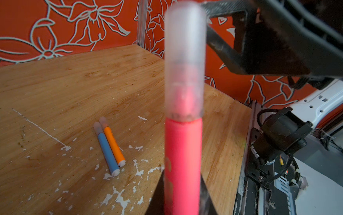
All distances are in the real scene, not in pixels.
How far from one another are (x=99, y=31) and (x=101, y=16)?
0.191 ft

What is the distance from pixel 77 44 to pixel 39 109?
35.1cm

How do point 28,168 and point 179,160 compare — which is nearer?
point 179,160

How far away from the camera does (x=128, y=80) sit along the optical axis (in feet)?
1.666

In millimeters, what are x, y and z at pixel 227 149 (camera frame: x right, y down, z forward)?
(163, 114, 381)

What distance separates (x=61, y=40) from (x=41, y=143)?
0.417 meters

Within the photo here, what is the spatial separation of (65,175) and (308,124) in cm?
50.3

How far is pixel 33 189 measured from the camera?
0.779 feet

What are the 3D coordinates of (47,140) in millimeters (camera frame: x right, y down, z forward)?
(-258, 63, 295)

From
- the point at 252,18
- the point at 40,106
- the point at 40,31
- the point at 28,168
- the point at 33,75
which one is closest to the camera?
the point at 252,18

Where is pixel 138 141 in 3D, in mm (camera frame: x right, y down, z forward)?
(-81, 78, 339)

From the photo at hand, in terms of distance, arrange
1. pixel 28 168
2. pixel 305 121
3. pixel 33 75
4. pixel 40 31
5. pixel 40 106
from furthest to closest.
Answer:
pixel 40 31 > pixel 33 75 > pixel 40 106 > pixel 305 121 > pixel 28 168

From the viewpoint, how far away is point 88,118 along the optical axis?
35.4 cm

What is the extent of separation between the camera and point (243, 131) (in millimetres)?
454

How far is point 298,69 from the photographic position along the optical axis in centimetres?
9.6

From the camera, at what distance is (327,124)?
0.515 meters

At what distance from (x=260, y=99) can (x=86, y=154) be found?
0.701 metres

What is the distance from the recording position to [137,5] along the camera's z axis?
70.4cm

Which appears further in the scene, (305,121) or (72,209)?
(305,121)

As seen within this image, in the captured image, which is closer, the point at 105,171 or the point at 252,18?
the point at 252,18

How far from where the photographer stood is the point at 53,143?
294 millimetres

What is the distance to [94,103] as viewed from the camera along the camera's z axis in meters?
0.393

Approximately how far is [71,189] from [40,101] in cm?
24.4
